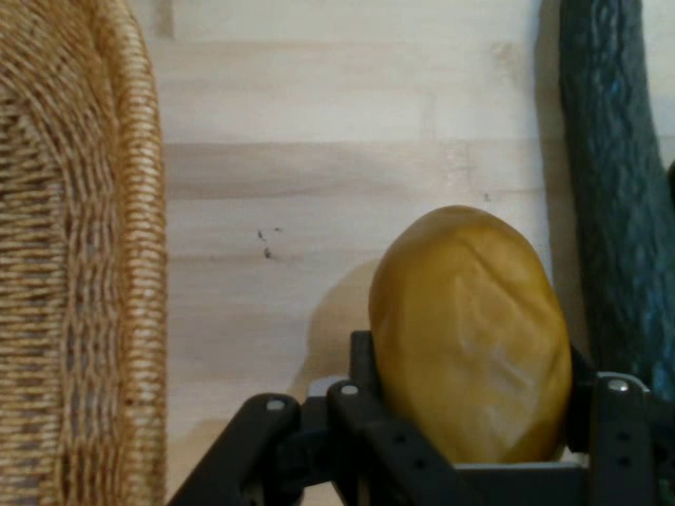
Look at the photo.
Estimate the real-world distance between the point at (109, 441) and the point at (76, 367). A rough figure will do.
About 3 cm apart.

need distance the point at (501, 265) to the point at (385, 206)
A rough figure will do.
Somewhere around 11 cm.

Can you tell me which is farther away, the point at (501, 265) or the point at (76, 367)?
The point at (76, 367) sits farther back.

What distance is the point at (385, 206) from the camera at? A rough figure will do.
I'd estimate 26 cm.

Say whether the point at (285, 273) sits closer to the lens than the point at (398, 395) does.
No

